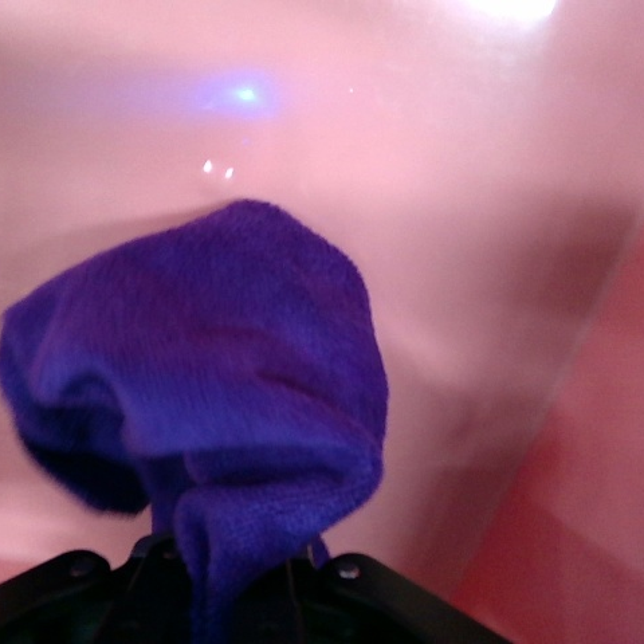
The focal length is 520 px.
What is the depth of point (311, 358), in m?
0.110
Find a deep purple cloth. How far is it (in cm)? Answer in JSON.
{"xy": [193, 372], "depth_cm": 10.2}
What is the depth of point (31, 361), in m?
0.120
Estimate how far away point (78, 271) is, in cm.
12.0
